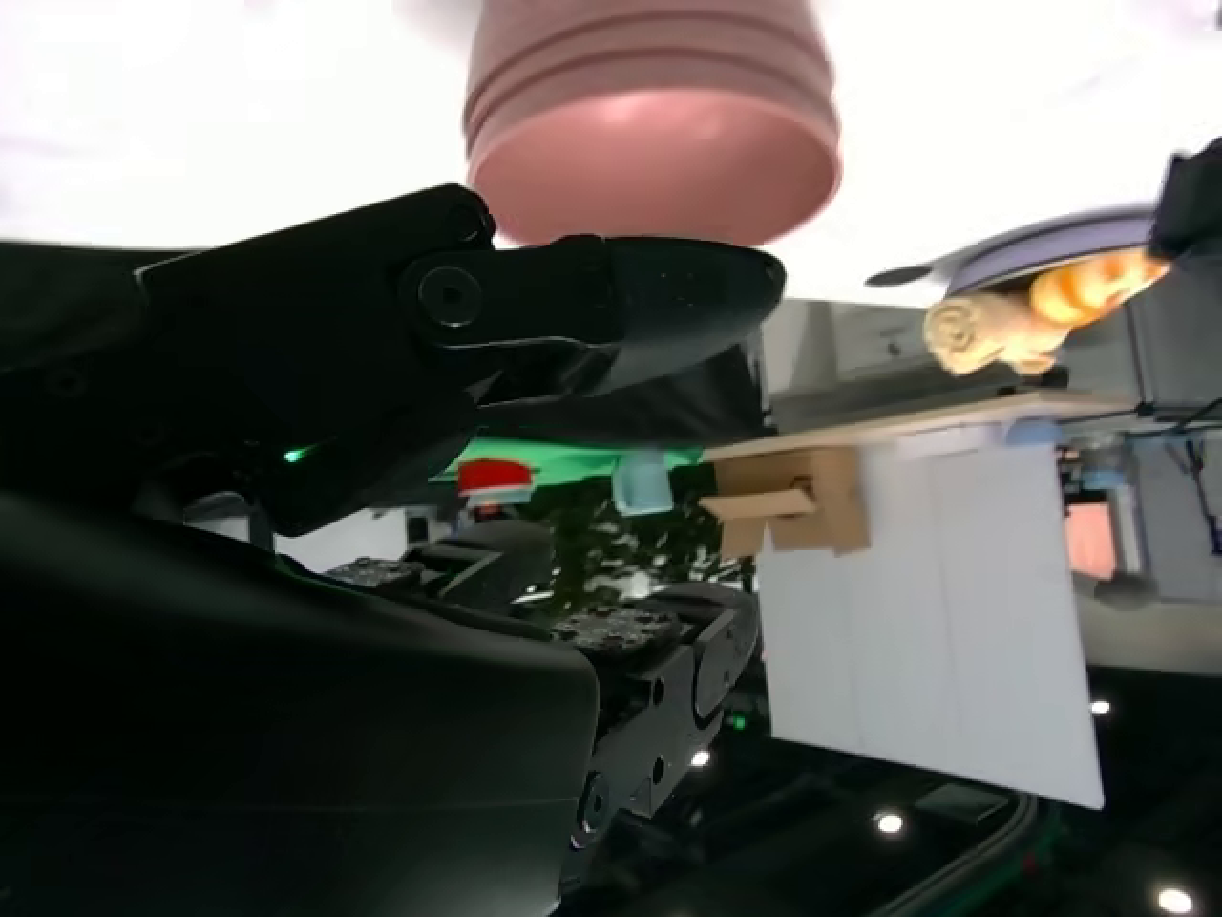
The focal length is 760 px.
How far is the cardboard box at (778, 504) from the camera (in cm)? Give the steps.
Actual size: about 45.7 cm
Edges: (709, 510), (862, 498)
Size in pixels = sqrt((862 - 709)^2 + (510 - 498)^2) = 153 px
Depth = focal length * actual size / size in pixels = 760 * 45.7 / 153 = 227.0 cm
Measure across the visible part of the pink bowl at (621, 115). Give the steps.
Actual size: about 11.6 cm
Edges: (466, 122), (837, 122)
Size in pixels = 837 - 466 = 371 px
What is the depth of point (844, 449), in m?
2.225
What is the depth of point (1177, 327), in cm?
180.6
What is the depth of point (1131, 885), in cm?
311.6
